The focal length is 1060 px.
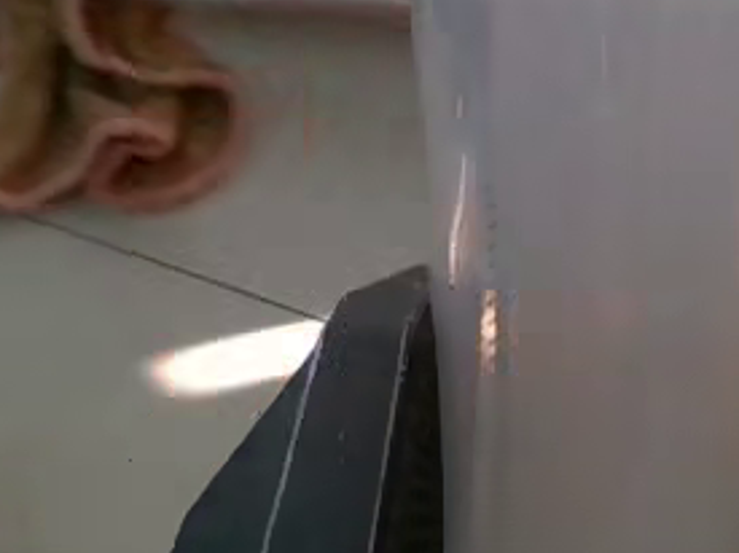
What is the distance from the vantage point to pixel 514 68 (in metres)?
0.069

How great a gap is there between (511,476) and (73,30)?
408 mm

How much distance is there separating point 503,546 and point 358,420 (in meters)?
0.020

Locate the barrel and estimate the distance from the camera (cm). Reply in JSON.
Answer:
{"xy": [651, 221], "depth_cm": 7.0}

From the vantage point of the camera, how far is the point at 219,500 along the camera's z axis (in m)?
0.066

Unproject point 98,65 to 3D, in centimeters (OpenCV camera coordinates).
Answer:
(-11.0, -8.7, 44.4)

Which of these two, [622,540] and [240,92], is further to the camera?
[240,92]

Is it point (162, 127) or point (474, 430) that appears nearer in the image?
point (474, 430)

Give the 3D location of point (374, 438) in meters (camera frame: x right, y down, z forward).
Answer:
(0.000, 0.010, 0.067)

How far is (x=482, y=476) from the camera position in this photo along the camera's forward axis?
0.079 metres

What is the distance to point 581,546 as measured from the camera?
3.06 inches

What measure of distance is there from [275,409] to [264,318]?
298 mm

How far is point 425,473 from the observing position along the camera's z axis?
76 millimetres

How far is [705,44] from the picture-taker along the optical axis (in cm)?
6.6

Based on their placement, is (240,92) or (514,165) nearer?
(514,165)

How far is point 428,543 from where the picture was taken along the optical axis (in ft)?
0.253

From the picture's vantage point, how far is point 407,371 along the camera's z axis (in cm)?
7.3
